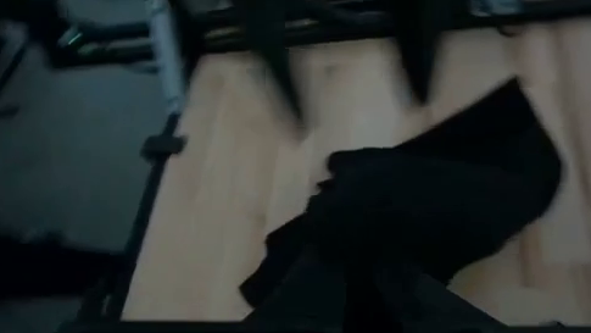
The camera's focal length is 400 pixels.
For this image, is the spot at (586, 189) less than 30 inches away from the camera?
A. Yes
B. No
A
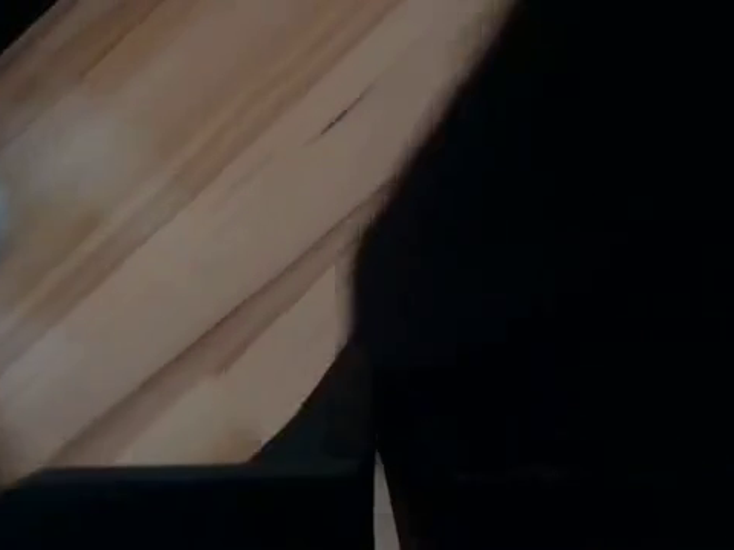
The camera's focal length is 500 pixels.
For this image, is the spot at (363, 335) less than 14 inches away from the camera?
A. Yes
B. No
A
